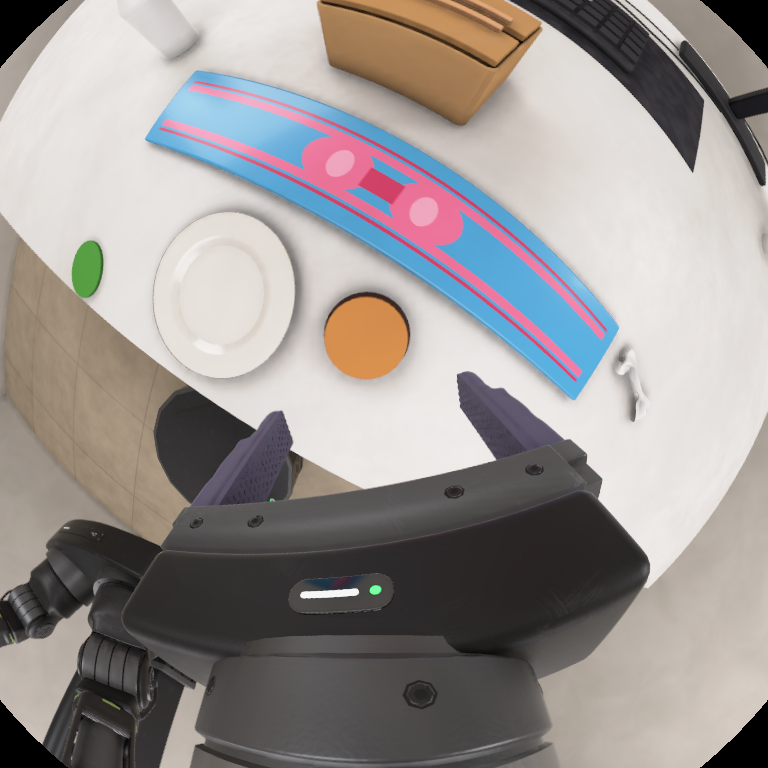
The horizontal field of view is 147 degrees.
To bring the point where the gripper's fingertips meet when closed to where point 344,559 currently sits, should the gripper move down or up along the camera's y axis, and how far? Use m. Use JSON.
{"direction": "down", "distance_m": 0.018}

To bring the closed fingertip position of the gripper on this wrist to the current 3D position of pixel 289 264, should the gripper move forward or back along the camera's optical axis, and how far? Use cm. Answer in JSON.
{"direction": "forward", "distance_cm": 10.9}

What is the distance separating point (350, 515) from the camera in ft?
0.212

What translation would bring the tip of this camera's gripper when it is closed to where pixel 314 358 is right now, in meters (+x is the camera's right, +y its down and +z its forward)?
(-0.073, -0.046, 0.156)

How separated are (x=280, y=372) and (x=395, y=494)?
305 mm

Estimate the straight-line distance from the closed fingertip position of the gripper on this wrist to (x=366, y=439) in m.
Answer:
0.197

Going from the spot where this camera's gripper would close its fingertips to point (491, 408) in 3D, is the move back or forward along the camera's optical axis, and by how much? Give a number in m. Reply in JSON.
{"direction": "back", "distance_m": 0.060}

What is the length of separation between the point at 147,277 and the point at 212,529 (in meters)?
0.401

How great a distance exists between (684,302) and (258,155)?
0.693 m

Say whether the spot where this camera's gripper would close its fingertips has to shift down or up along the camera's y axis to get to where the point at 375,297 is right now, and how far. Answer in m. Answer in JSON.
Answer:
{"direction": "up", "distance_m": 0.109}

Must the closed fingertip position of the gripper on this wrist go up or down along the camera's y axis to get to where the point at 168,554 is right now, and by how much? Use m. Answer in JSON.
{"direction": "down", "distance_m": 0.028}

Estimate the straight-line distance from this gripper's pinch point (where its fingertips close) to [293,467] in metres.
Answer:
0.863

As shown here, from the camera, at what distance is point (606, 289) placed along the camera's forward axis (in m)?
0.323

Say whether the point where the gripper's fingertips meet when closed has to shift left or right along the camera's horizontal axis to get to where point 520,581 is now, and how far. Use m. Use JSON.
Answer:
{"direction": "right", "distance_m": 0.030}

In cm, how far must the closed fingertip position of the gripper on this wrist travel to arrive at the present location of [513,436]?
10.0

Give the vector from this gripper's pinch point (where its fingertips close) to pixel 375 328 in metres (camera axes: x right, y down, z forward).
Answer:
(-0.001, -0.074, 0.126)

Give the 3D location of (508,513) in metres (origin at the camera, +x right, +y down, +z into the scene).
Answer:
(0.026, 0.027, 0.055)

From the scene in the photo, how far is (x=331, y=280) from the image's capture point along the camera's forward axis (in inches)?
12.40

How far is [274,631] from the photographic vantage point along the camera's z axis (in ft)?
0.117

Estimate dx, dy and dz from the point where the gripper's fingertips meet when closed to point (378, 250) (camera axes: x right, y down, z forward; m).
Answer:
(0.002, -0.157, 0.111)
